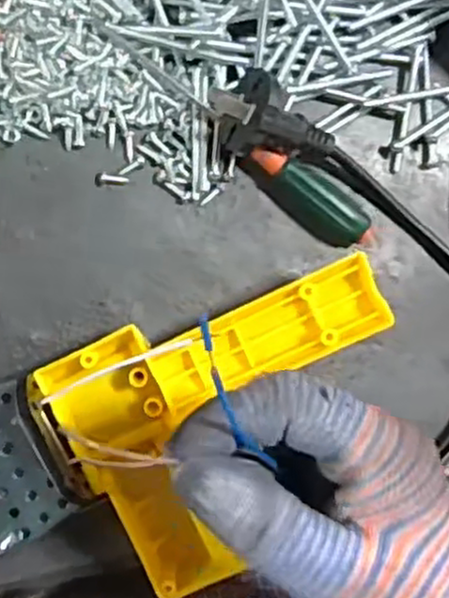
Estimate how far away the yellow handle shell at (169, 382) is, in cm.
31.6
